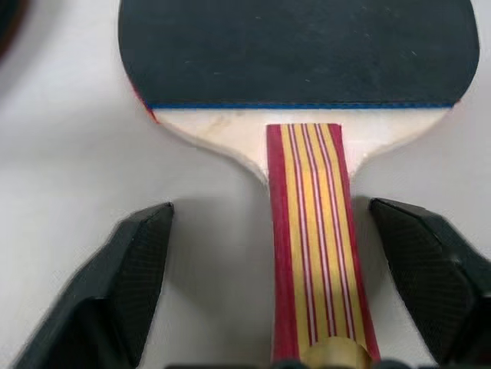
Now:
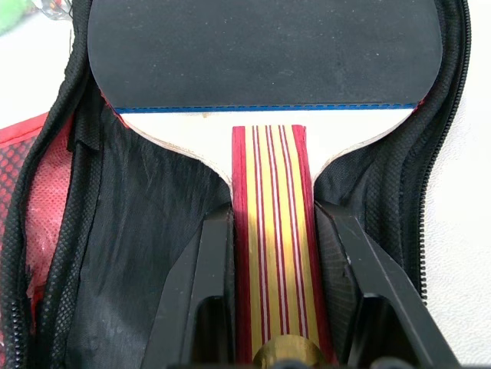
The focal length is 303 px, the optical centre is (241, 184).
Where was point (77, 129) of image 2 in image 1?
out of view
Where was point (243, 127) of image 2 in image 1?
moved
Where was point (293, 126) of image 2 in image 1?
moved
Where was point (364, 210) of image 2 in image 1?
out of view
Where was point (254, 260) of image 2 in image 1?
moved
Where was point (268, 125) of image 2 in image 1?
moved
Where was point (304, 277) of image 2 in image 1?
moved
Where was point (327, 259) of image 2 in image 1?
on the gripper
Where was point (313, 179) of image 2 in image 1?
moved
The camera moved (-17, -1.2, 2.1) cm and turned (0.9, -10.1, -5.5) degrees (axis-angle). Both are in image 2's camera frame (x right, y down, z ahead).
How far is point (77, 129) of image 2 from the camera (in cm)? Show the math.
In image 1: out of view, so can't triangulate
Estimated depth ≈ 12.8 cm
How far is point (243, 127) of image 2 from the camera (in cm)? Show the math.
In image 1: it moved, so can't triangulate
Estimated depth ≈ 10.3 cm
